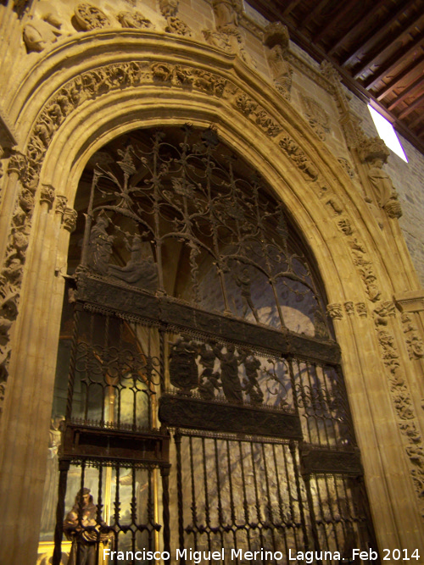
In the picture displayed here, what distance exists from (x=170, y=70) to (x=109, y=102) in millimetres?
1110

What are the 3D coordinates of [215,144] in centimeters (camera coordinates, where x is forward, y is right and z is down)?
(644, 5, -188)

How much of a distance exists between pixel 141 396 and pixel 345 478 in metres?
5.71

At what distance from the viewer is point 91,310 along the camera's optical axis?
4062 mm

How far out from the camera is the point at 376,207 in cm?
696

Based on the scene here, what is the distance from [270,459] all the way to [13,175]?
5.26 m

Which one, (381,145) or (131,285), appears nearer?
(131,285)

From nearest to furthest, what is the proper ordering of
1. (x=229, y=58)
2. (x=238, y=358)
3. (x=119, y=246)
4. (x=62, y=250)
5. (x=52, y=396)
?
1. (x=52, y=396)
2. (x=62, y=250)
3. (x=238, y=358)
4. (x=229, y=58)
5. (x=119, y=246)

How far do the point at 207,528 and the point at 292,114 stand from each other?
552 centimetres

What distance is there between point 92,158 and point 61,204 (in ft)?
5.04

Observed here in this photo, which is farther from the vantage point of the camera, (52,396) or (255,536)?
(255,536)

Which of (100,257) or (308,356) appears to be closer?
(100,257)

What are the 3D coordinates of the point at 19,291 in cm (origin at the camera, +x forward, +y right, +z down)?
(334, -135, 7)

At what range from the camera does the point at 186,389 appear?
4.37 m

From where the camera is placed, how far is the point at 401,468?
497cm

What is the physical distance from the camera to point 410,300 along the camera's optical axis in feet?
19.4

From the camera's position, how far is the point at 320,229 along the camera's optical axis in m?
6.52

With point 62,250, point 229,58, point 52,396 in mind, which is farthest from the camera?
point 229,58

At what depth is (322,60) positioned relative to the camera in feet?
29.3

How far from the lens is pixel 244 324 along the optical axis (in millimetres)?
5152

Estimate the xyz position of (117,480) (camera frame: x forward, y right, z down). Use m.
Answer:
(3.29, -0.66, 1.38)

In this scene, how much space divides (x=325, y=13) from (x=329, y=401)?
7405 mm

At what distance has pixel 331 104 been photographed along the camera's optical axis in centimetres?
817
